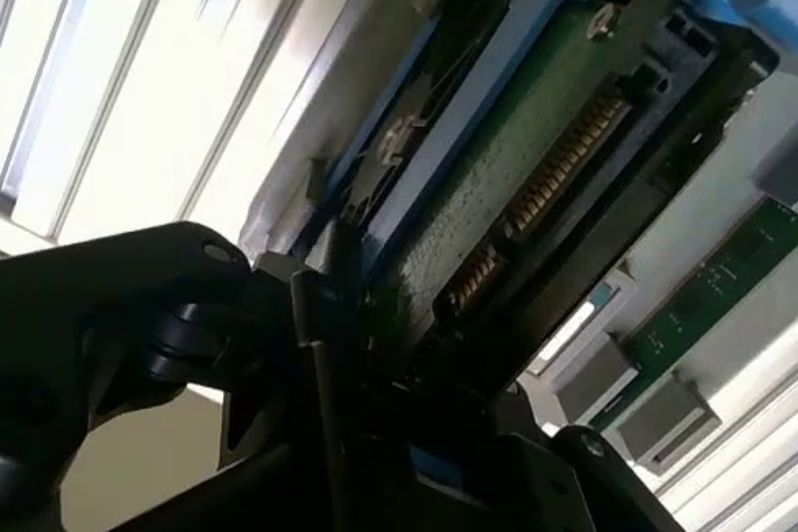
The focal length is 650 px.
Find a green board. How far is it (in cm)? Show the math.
Position in the image: (772, 232)
Endpoints: (710, 257), (746, 295)
Size in the image = sqrt((746 - 710)^2 + (295 - 257)^2) = 52 px
Physical size: about 1.9 cm
Distance from the camera = focal length * physical size / size in the image = 650 * 1.9 / 52 = 23.8 cm
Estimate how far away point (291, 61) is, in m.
0.219
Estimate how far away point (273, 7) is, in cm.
21.0
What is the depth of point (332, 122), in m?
0.222
